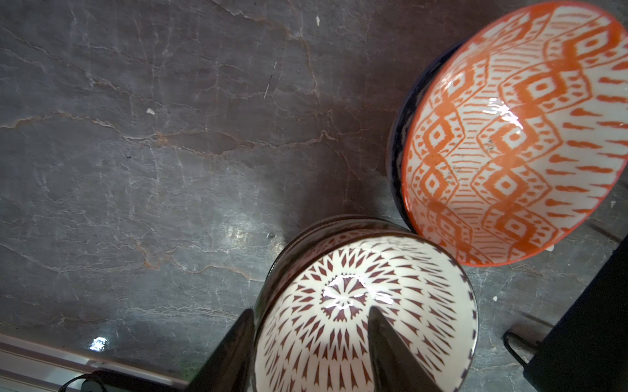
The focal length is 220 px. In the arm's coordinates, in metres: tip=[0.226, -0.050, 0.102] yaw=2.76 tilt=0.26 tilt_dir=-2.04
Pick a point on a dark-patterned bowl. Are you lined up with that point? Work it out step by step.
Dark-patterned bowl: pixel (417, 295)
Spot straight below the gripper: (307, 269)
Gap right in the picture ~ 0.069 m
Gap up in the picture ~ -0.016 m
Picture right, in the arm's axes = (cos(yaw), sin(yaw)) = (cos(2.76), sin(2.76)) = (-0.928, 0.372)
Picture up, in the arm's axes = (-sin(yaw), cos(yaw)) = (-0.372, -0.928)
Move = gap right * picture right + gap up * picture up = 0.069 * (-0.928, 0.372) + (-0.016) * (-0.372, -0.928) = (-0.058, 0.041) m
New position = tip + move = (0.226, -0.050) + (-0.058, 0.041) = (0.168, -0.009) m
Length of the move = sqrt((-0.058)**2 + 0.041**2) = 0.071 m
Lined up (within 0.02 m)? 0.071 >= 0.02, so no
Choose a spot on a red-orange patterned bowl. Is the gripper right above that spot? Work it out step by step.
Red-orange patterned bowl: pixel (510, 135)
Spot straight below the gripper: (307, 269)
Gap right in the picture ~ 0.134 m
Gap up in the picture ~ 0.075 m
Picture right, in the arm's axes = (cos(yaw), sin(yaw)) = (cos(2.76), sin(2.76)) = (-0.928, 0.372)
Picture up, in the arm's axes = (-sin(yaw), cos(yaw)) = (-0.372, -0.928)
Move = gap right * picture right + gap up * picture up = 0.134 * (-0.928, 0.372) + 0.075 * (-0.372, -0.928) = (-0.152, -0.020) m
New position = tip + move = (0.226, -0.050) + (-0.152, -0.020) = (0.074, -0.070) m
Length of the move = sqrt((-0.152)**2 + (-0.020)**2) = 0.153 m
Lined up (within 0.02 m)? 0.153 >= 0.02, so no
